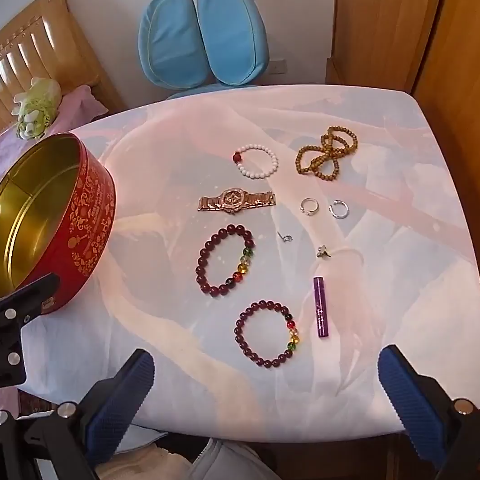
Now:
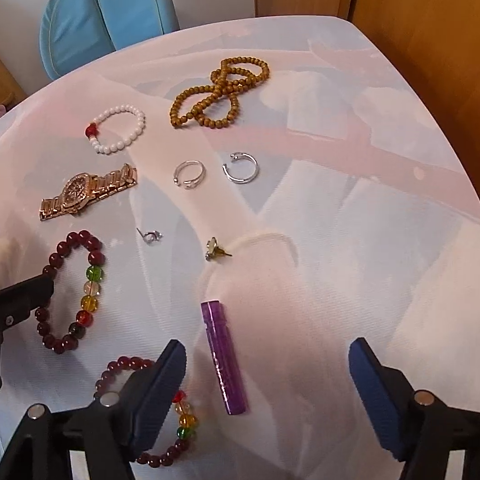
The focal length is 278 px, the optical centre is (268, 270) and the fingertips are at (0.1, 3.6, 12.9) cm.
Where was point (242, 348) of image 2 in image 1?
[330, 304]
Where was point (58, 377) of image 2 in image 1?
[205, 311]
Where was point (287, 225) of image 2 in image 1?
[360, 245]
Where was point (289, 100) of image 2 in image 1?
[368, 167]
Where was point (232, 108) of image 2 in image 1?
[335, 169]
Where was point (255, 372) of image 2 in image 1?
[335, 317]
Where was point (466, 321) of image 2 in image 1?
[450, 315]
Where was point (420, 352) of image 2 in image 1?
[420, 325]
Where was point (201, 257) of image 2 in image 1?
[314, 254]
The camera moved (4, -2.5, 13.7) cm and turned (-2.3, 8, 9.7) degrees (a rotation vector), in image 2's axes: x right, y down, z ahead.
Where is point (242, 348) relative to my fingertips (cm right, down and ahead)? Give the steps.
Match in image 1: (330, 304)
Lens distortion: small
With the camera's turn undone = (330, 304) rotated by (2.3, -8, -9.7) degrees = (294, 285)
Disparity in y = 285 - 348 = -63 px
Pixels from centre = 285 - 270 = 15 px
Depth = (focal length * move down - pixels from centre * move ahead) / disparity = (278 * (-2.5) - 15 * 13.7) / (-63) = (-695 - 205.5) / (-63) = -900.5 / (-63) = 14.3 cm
Right of the camera = (x - centre x) * depth / focal length = (242 - 268) * 14.3 / 278 = -1.3 cm
Down from the camera = (y - centre y) * depth / focal length = (348 - 270) * 14.3 / 278 = 4.0 cm
Offset = (right, down, depth) - fingertips = (-1.3, 4.0, 14.3) - (0.1, 3.6, 12.9) = (-1.4, 0.4, 1.4) cm
Between the fingers? maybe
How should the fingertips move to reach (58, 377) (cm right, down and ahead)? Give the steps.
Match in image 1: (205, 311)
Lens distortion: too large to triangulate
Depth ~ 13.0 cm
Right of the camera ~ -13.5 cm
Down from the camera ~ 6.9 cm
Offset = (right, down, depth) - fingertips = (-13.5, 6.9, 13.0) - (0.1, 3.6, 12.9) = (-13.6, 3.3, 0.1) cm
Between the fingers? no
